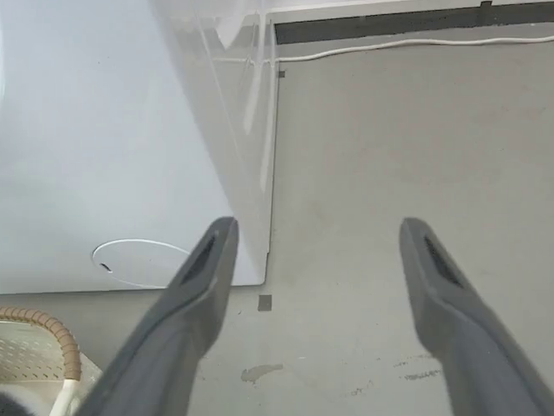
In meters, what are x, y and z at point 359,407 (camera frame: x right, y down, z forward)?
(0.085, 0.206, 0.414)

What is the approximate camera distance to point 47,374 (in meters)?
0.452

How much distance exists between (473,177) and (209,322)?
0.560m

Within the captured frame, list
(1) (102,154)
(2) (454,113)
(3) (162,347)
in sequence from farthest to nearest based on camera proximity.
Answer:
1. (2) (454,113)
2. (1) (102,154)
3. (3) (162,347)

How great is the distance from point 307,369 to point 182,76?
0.336 meters

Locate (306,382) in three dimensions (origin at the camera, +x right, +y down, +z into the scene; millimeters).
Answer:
(32, 188, 437)

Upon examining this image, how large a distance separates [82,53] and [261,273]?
11.44 inches

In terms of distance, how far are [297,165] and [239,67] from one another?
0.238 m

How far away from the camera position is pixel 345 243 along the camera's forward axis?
0.530 metres

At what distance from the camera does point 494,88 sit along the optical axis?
2.144ft

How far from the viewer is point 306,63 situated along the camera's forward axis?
2.510 feet

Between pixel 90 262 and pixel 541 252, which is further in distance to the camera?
pixel 541 252

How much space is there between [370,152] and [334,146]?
0.057m

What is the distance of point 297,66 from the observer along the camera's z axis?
763 millimetres

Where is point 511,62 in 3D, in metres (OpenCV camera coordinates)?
(0.412, -0.258, 0.683)

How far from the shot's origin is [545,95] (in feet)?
2.057

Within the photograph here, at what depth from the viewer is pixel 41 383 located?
0.466m

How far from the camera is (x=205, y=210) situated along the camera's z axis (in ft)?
1.159

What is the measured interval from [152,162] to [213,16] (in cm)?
12.3

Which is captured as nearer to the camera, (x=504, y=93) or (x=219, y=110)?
(x=219, y=110)

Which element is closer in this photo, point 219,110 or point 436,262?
point 436,262

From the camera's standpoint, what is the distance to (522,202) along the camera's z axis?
1.715 ft

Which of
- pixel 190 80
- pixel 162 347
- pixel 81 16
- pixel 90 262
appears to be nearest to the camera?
pixel 162 347
